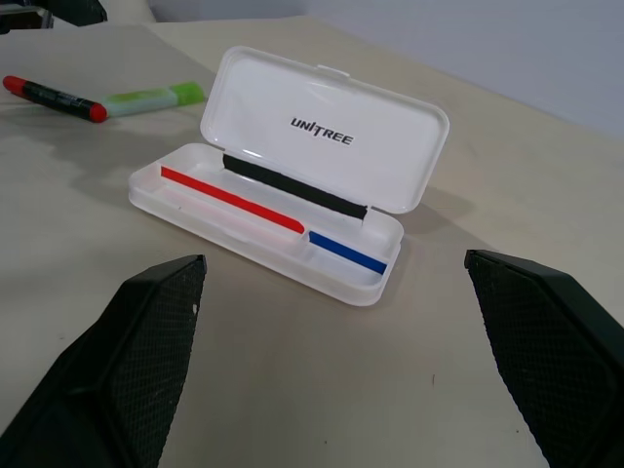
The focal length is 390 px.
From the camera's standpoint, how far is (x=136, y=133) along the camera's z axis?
358mm

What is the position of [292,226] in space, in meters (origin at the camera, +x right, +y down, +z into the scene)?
(-0.011, -0.006, 0.280)

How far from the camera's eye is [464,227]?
0.322 meters

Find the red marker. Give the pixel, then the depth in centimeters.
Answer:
[55,98], 35.5 centimeters

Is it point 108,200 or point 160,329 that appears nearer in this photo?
point 160,329

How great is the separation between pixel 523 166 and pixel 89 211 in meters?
0.439

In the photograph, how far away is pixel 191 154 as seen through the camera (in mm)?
320

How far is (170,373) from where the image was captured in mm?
75

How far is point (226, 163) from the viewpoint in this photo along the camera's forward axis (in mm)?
303

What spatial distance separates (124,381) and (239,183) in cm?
25.9

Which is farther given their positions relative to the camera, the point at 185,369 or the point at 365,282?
the point at 365,282

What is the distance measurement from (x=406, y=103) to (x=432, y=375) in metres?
0.165

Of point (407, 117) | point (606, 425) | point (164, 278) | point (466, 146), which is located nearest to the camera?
point (606, 425)

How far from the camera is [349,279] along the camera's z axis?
25.4 centimetres

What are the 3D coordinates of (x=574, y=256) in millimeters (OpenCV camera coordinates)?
(222, 19, 317)

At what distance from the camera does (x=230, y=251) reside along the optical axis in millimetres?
258

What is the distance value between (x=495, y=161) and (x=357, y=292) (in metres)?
0.306

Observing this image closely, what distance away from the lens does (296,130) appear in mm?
277
